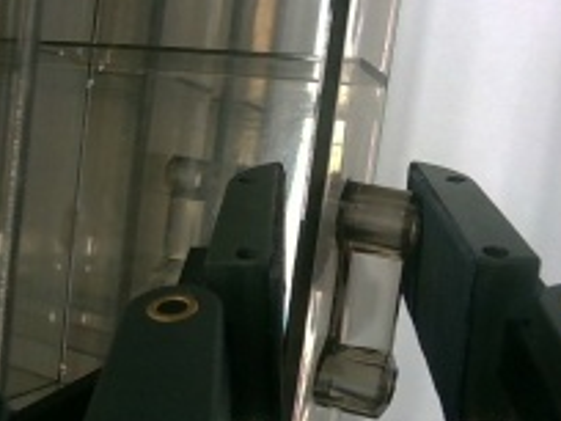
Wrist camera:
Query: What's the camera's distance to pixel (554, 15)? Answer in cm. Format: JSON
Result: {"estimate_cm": 16.9}
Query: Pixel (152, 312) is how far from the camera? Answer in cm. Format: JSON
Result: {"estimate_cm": 7.5}
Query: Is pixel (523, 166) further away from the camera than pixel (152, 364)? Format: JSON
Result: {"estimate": true}
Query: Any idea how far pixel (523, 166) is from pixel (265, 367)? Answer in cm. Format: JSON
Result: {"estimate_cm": 12.0}
